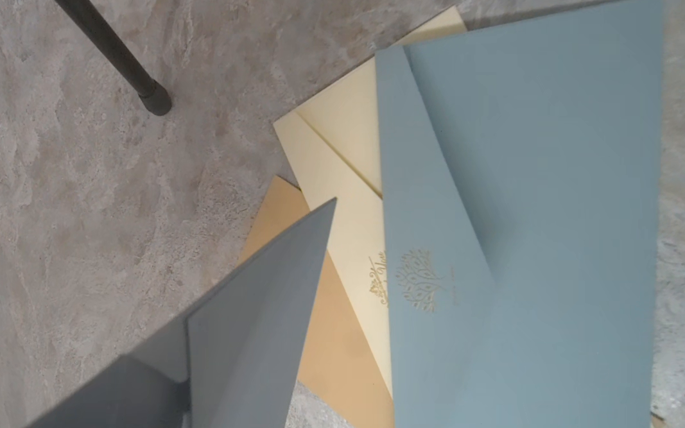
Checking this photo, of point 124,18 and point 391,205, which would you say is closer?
point 391,205

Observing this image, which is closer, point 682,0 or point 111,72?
point 682,0

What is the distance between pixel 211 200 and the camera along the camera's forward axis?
0.30 m

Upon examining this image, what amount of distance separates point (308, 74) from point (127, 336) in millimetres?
267

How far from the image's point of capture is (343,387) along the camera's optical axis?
0.963 feet

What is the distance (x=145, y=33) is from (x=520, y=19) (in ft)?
0.77

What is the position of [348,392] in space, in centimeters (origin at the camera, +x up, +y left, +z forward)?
(-10.9, -0.1, 29.3)

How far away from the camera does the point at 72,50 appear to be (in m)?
0.32

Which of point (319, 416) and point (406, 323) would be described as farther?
point (319, 416)

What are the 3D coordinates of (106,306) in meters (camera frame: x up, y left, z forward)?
(-0.081, 0.217, 0.358)

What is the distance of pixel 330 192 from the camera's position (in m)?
0.27

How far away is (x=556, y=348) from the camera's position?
250 millimetres

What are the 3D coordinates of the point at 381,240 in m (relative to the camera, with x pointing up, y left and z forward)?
(-0.015, -0.019, 0.265)

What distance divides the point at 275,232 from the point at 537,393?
16.4cm

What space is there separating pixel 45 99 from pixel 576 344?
0.42 m

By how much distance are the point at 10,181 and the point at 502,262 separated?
43.8cm

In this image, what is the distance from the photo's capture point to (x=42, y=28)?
1.060 feet

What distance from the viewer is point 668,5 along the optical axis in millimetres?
213

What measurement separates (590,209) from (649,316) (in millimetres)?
51

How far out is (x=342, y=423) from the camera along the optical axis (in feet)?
0.98

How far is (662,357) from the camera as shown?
0.784 feet

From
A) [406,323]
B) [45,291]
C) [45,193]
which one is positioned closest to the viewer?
[406,323]

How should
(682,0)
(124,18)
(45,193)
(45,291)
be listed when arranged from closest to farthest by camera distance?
(682,0) < (124,18) < (45,193) < (45,291)
